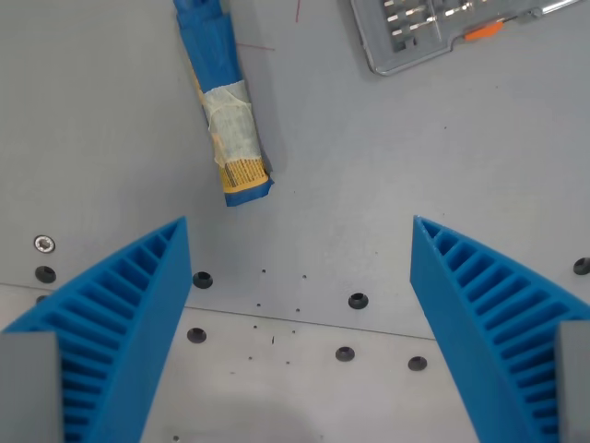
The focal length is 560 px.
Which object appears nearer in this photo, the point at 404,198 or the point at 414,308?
the point at 404,198

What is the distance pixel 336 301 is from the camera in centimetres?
50.3

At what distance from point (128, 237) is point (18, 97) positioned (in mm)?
135

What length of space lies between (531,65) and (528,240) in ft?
0.485

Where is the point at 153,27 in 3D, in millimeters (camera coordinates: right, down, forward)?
(-102, -141, 397)

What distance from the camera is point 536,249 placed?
48.1 centimetres

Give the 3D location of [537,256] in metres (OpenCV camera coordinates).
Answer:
(0.207, 0.025, 0.485)

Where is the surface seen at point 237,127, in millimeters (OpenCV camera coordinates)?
(-44, -72, 400)

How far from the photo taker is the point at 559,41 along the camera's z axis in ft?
1.326

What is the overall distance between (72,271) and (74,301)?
409 millimetres

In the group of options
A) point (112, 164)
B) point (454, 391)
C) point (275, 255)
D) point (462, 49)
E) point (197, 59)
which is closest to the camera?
point (197, 59)

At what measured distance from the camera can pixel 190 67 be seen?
0.410 m

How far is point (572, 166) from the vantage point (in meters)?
0.447

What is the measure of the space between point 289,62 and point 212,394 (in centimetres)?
32.7

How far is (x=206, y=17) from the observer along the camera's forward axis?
37.0 centimetres

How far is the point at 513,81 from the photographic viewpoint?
417mm

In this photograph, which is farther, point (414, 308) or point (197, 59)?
point (414, 308)

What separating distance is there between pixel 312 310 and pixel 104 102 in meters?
0.247

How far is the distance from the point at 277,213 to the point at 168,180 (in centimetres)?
9.3

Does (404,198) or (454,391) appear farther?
(454,391)

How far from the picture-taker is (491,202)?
46.1 centimetres

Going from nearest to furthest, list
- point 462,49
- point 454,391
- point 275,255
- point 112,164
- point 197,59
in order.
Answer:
point 197,59, point 462,49, point 112,164, point 275,255, point 454,391

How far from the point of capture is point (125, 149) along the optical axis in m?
0.437
